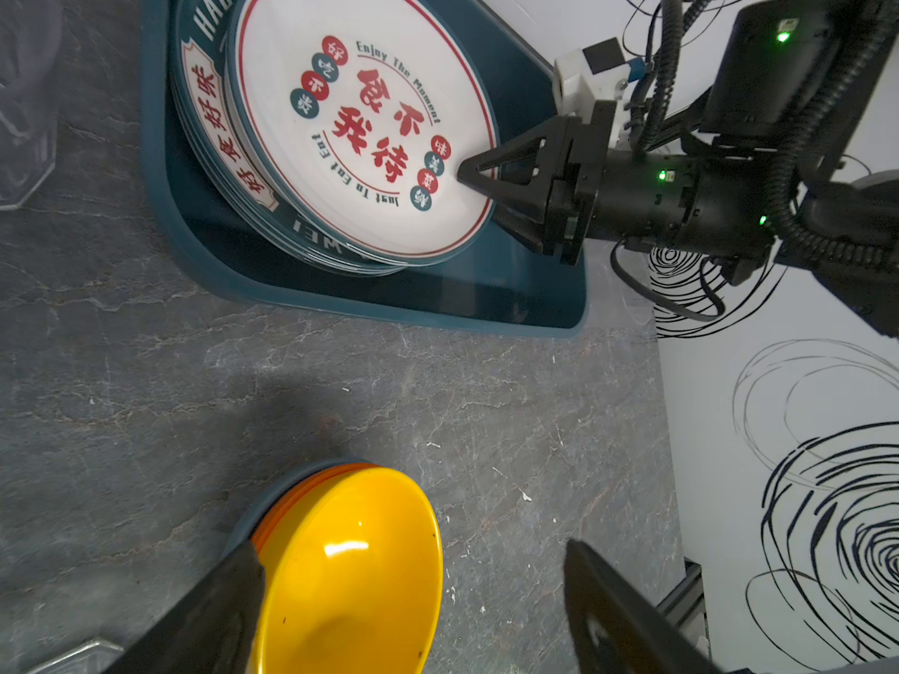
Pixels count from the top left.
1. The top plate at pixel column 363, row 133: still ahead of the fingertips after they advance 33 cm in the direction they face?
no
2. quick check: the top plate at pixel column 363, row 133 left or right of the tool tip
left
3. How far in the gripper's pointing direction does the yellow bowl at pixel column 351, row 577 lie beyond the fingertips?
~7.7 cm
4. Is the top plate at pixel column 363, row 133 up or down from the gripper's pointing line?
up
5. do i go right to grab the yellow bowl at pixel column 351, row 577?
no
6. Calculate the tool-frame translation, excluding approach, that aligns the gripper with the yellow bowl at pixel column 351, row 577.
left: 3.4 cm, then down: 12.4 cm
